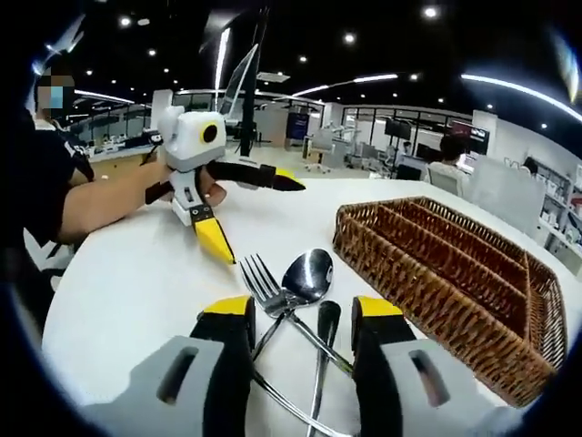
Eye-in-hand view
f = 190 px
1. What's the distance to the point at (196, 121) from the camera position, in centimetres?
17.9 centimetres
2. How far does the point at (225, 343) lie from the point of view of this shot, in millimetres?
61 millimetres
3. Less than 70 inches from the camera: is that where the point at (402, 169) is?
No
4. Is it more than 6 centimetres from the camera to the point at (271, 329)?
Yes
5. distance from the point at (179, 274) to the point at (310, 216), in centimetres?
22.1 centimetres
